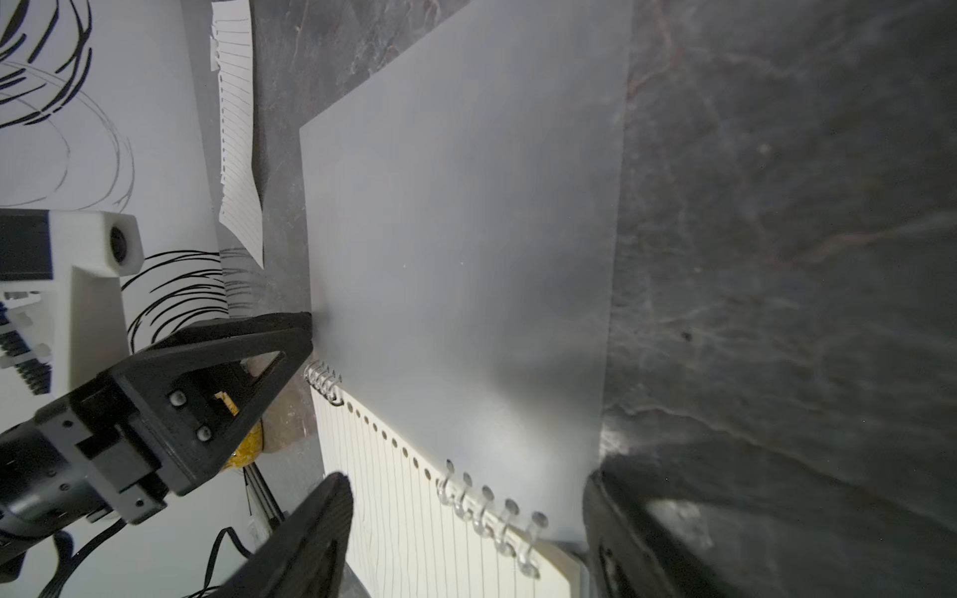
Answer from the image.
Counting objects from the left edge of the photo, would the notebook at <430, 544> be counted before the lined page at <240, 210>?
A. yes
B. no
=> B.
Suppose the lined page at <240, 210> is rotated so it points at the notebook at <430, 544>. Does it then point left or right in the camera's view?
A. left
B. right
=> B.
